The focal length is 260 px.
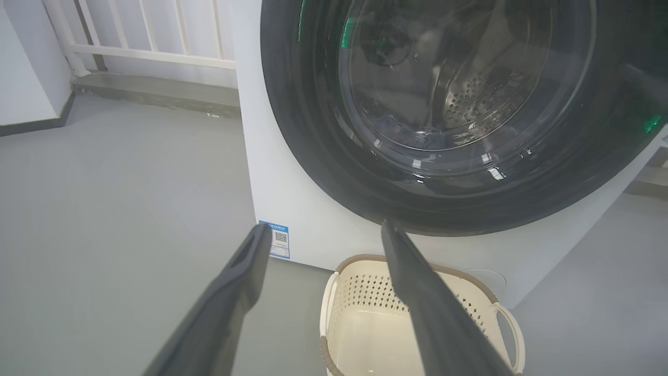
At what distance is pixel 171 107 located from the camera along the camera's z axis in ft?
3.909

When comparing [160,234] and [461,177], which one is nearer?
[461,177]

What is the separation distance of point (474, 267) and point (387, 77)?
1.337ft

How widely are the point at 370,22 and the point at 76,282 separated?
0.733 metres

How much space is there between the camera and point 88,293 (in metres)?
0.484

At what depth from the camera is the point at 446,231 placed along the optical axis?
42.6cm

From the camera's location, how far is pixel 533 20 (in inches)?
11.60

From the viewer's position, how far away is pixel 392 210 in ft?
1.474

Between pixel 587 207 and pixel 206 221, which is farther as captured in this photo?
pixel 206 221

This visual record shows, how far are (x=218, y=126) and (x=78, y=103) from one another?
70.0 cm

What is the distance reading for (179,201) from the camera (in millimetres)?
726

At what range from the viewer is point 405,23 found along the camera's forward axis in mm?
340

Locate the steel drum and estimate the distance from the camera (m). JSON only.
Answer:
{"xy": [469, 98], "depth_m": 0.375}

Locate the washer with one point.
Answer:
(293, 198)

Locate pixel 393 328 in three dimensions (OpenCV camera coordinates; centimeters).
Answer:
(12.4, 27.4, 53.4)

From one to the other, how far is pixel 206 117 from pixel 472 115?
1.160m

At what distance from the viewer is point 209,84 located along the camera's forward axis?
1.279 m

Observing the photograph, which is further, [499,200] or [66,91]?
[66,91]

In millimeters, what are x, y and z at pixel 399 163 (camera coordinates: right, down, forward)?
(112, -62, 441)
